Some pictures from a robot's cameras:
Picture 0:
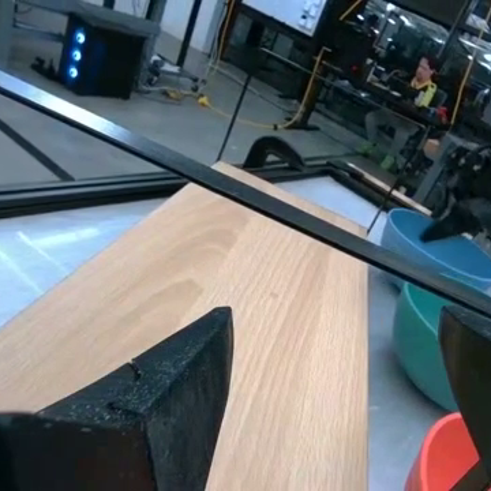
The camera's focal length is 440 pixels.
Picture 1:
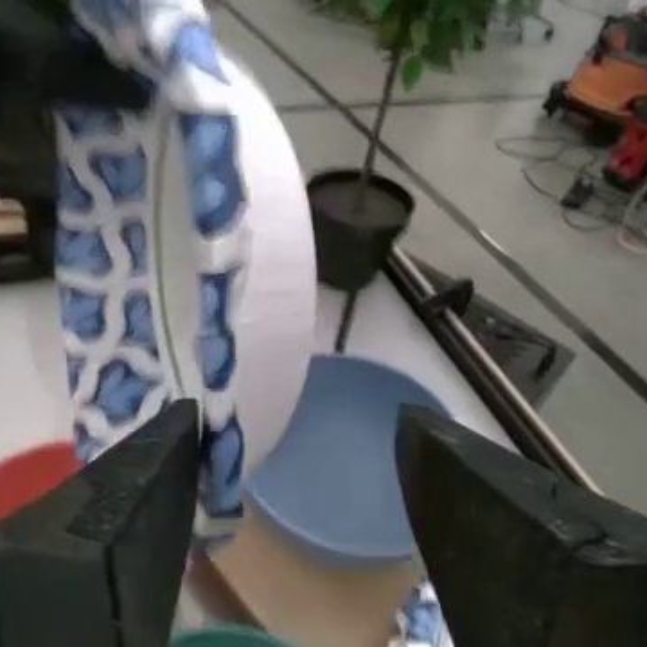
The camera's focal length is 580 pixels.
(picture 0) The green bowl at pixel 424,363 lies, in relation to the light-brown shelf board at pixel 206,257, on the right side of it in the image.
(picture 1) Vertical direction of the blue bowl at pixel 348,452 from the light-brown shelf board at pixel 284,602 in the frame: up
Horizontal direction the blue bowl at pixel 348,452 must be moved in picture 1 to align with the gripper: left.
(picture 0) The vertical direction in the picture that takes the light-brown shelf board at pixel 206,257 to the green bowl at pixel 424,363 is down.
